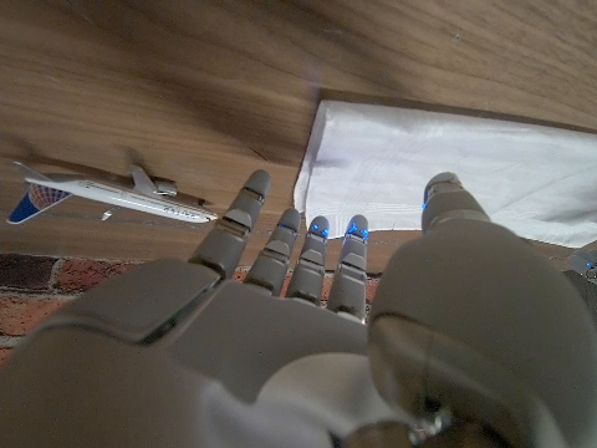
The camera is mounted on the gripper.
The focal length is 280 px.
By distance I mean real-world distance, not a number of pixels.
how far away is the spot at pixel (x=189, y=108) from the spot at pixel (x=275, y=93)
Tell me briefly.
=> The distance is about 2in.
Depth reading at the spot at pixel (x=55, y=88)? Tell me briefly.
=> The camera is 7in from the spot at pixel (x=55, y=88).
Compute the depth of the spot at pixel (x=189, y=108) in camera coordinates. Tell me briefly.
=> About 7in.
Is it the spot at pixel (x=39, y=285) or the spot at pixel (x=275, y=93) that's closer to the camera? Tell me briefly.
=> That would be the spot at pixel (x=275, y=93).
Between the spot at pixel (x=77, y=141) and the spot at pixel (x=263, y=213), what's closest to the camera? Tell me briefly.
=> It looks like the spot at pixel (x=77, y=141) is nearer.
